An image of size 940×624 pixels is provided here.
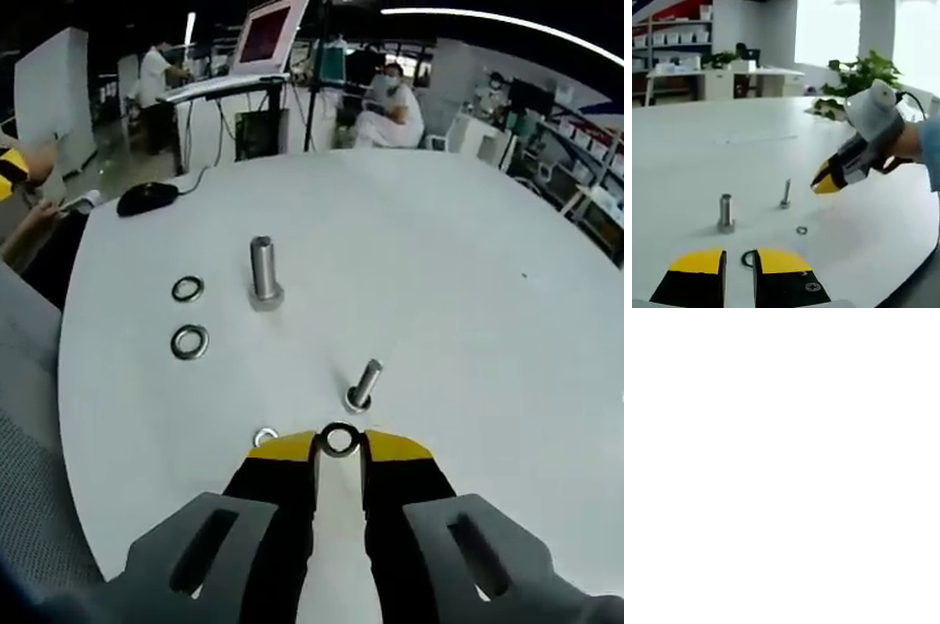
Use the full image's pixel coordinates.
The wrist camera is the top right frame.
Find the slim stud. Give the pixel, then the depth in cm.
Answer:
(787, 194), 42.5 cm

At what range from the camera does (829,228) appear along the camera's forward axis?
393 mm

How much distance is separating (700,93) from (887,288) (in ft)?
11.31

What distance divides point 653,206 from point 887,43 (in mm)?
3041

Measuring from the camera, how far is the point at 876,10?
7.923 ft

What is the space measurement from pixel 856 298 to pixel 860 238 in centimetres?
13.1

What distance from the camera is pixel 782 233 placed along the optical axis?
1.203ft

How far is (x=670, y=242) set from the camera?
301 mm

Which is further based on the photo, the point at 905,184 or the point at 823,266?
the point at 905,184

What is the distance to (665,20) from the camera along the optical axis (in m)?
3.96

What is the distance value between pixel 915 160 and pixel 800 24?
14.983 ft

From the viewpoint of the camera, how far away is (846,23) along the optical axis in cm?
303.1

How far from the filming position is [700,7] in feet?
13.68

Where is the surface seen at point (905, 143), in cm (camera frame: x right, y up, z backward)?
(17.2, 1.4, -28.3)

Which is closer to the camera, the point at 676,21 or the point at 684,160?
the point at 684,160

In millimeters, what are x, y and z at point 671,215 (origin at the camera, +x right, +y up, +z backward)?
(-202, -115, -353)

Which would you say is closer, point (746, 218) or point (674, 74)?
point (746, 218)

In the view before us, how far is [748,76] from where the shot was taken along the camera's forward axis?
13.342ft

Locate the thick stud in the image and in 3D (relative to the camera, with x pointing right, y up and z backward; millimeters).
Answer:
(725,212), at (-92, -94, -336)
